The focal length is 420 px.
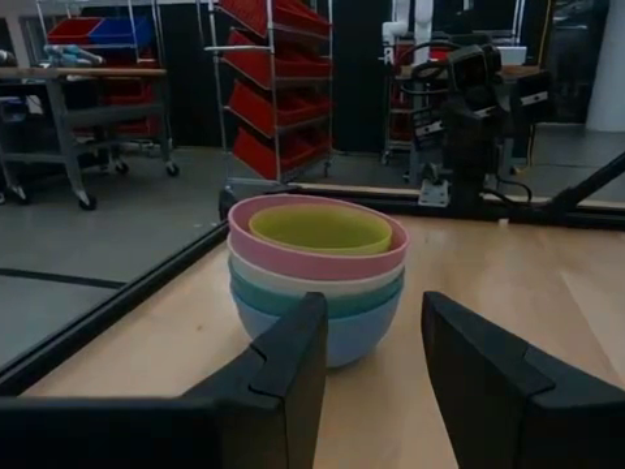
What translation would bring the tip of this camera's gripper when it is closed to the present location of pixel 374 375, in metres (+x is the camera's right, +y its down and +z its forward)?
(0.035, 0.100, 0.245)

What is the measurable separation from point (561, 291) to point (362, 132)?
386.4cm

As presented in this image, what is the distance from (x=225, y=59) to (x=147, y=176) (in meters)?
1.865

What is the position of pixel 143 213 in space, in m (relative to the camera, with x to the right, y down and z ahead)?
(-1.245, -0.159, 3.222)

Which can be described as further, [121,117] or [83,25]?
[83,25]

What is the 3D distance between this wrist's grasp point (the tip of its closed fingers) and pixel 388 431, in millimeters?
226

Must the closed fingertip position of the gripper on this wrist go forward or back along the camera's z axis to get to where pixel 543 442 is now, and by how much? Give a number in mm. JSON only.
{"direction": "back", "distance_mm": 54}

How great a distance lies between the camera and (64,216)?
3.170 metres

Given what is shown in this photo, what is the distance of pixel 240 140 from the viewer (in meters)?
3.156

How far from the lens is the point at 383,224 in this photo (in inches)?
14.33

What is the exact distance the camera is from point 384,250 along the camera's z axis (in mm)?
333

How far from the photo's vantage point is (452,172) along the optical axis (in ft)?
2.340

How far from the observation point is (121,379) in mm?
364

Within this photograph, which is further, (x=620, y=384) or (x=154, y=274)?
(x=154, y=274)

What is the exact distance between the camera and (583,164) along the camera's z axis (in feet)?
12.349

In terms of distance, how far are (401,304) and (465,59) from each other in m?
0.333

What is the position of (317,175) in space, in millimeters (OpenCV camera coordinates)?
(52, -566, 4050)

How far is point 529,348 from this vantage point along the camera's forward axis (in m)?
0.072

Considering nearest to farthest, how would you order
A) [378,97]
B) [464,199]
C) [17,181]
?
1. [464,199]
2. [17,181]
3. [378,97]

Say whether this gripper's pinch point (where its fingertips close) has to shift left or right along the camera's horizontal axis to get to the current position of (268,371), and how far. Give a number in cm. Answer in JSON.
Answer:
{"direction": "left", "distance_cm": 2.5}

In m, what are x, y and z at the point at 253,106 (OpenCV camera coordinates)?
(-0.401, -0.882, 2.941)

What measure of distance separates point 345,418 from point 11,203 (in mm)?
4074

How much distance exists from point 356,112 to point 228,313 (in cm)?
390.4

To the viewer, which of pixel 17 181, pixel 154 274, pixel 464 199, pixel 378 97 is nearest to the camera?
pixel 154 274

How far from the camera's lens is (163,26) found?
178.29 inches

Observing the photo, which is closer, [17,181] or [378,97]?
[17,181]

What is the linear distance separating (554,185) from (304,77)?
217.0 cm
